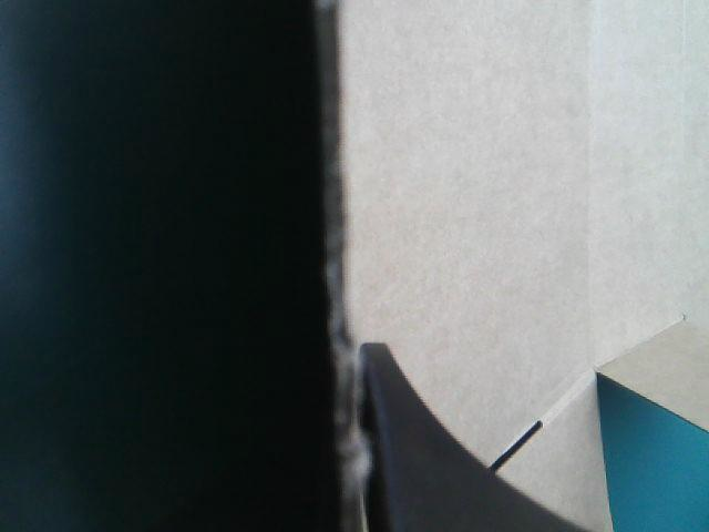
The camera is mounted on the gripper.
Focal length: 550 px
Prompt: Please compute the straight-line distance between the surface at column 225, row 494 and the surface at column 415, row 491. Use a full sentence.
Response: The distance from the surface at column 225, row 494 to the surface at column 415, row 491 is 0.9 inches.

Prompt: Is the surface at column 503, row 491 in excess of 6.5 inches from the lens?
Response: No

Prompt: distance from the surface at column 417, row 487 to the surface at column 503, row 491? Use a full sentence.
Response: The direct distance between the surface at column 417, row 487 and the surface at column 503, row 491 works out to 0.4 inches.

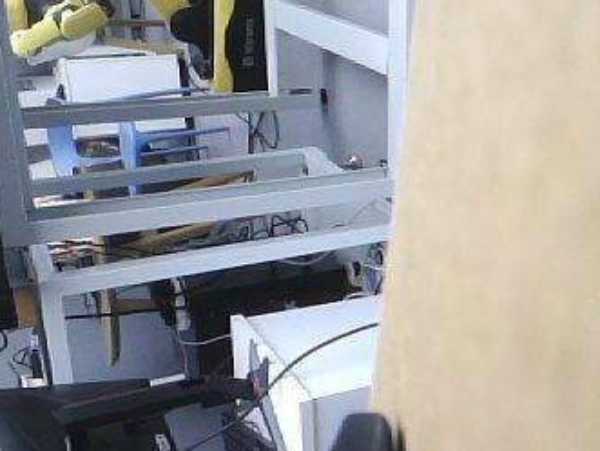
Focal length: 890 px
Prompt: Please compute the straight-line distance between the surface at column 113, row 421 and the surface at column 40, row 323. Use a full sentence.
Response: The distance from the surface at column 113, row 421 to the surface at column 40, row 323 is 13.8 inches.

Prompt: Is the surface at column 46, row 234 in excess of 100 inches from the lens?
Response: No

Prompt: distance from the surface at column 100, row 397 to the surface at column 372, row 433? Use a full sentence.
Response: The direct distance between the surface at column 100, row 397 and the surface at column 372, row 433 works out to 66.7 inches.

